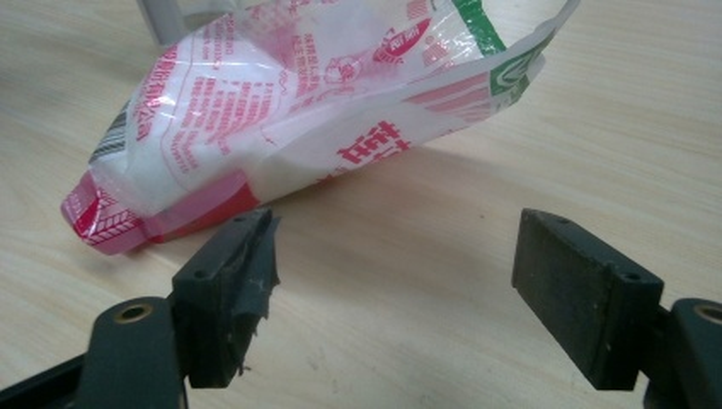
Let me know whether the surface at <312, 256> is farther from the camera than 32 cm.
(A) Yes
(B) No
(B) No

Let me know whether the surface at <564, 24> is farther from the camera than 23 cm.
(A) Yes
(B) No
(A) Yes

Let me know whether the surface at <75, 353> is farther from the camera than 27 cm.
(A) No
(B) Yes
(A) No

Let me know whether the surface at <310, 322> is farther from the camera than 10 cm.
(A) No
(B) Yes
(B) Yes

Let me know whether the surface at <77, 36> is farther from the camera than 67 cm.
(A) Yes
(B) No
(B) No

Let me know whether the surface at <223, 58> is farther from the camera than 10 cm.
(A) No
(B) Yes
(B) Yes

